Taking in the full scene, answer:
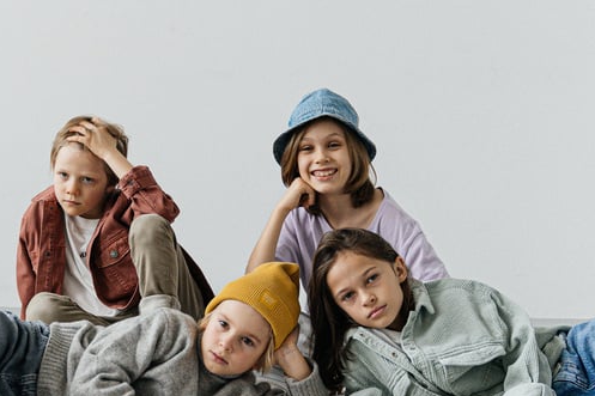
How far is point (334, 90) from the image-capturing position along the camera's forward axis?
493cm

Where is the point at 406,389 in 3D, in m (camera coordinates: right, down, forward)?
(0.24, 0.43, 2.73)

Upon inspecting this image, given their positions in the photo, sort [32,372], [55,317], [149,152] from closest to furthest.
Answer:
[32,372] → [55,317] → [149,152]

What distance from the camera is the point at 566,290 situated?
4969 mm

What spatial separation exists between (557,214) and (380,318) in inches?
91.9

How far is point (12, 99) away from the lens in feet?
15.9

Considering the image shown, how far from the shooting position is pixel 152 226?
3.27m

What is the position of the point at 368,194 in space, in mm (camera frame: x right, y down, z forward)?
(198, -10, 3438)

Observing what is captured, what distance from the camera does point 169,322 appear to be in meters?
2.75

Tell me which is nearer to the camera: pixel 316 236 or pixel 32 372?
pixel 32 372

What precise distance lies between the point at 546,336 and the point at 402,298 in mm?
345

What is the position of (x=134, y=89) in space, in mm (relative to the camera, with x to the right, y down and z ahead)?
(-646, -433, 4875)

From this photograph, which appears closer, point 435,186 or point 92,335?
point 92,335

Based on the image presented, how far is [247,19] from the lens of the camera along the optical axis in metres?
4.85

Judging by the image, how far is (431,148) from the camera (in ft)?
16.0

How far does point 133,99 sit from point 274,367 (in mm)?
2266

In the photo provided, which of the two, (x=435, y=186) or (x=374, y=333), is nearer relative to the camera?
(x=374, y=333)

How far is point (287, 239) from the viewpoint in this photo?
11.3ft

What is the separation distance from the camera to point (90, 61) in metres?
4.86

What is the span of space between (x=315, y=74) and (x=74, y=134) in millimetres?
1562

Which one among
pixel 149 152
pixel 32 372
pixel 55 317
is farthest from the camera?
pixel 149 152

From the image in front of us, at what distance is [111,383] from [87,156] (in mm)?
964

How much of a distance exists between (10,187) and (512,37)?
2.09 m
